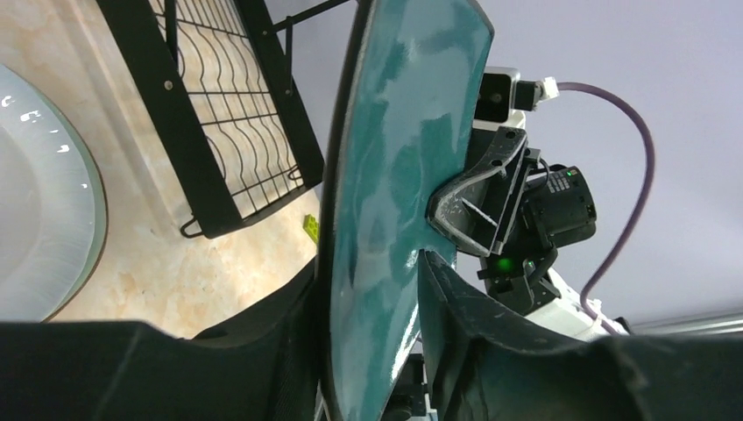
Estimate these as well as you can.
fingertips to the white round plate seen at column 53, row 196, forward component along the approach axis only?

0.079 meters

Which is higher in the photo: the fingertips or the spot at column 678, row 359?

The fingertips

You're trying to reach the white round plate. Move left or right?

Left

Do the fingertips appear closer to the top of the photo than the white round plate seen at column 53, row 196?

No

